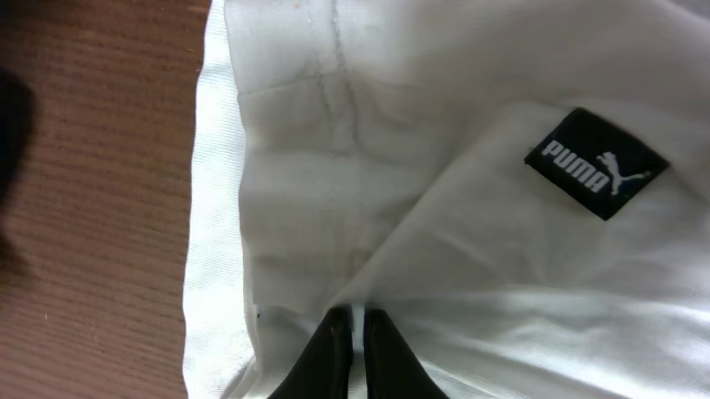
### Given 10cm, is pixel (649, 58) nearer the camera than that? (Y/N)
Y

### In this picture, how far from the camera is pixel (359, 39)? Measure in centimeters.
approximately 7.8cm

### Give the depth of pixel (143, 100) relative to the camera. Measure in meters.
approximately 0.088m

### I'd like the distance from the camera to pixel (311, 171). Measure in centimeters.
approximately 8.8cm

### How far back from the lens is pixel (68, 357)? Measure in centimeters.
approximately 11.5cm

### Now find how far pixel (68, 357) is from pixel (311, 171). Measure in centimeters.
approximately 10.5cm

